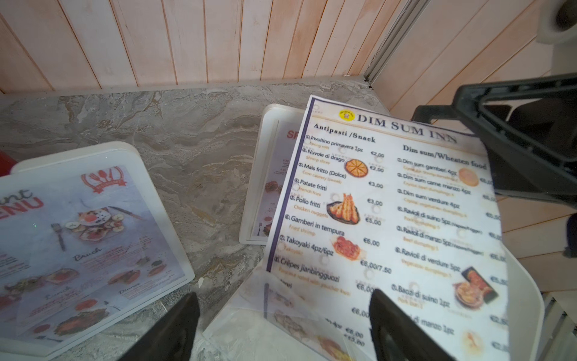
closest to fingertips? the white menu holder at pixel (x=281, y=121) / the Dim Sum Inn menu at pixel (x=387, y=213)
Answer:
The Dim Sum Inn menu
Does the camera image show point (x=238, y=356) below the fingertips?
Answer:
Yes
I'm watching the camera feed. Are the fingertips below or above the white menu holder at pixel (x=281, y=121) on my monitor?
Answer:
Below
